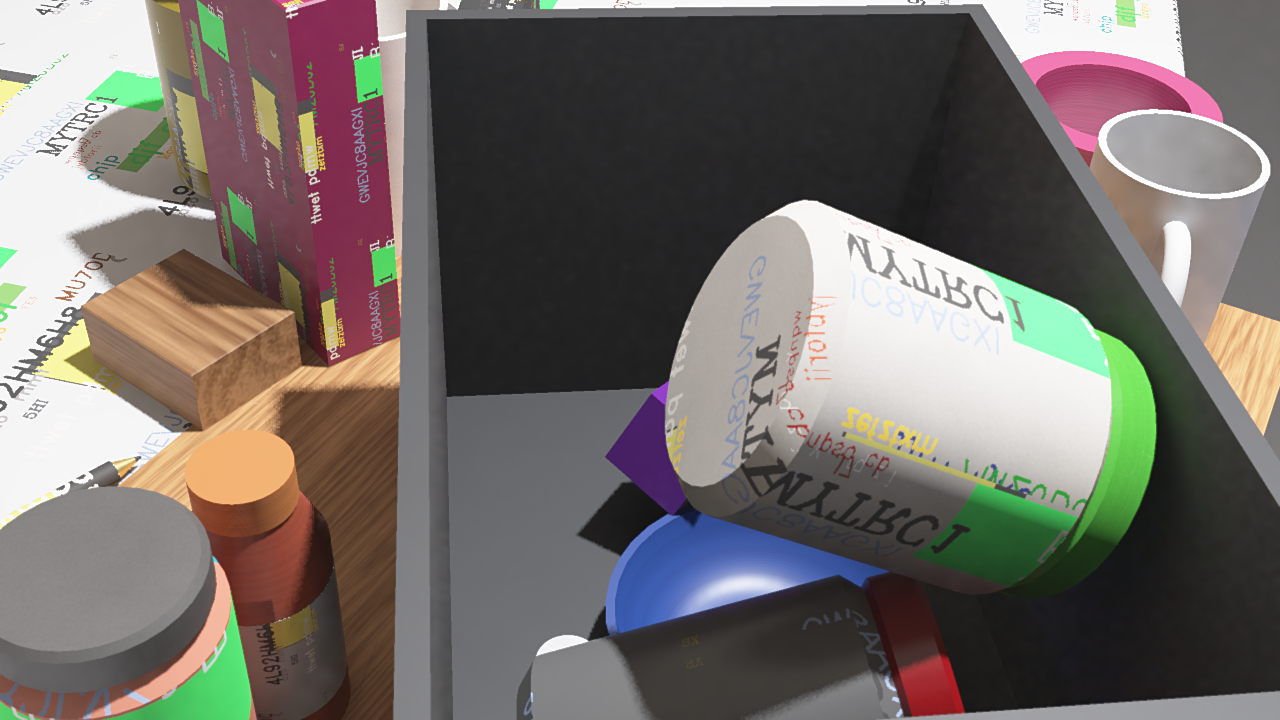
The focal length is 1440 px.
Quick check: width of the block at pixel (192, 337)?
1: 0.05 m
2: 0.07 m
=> 2
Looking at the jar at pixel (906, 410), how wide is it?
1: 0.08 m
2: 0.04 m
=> 1
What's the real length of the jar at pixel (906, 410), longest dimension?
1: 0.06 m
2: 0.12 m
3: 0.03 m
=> 2
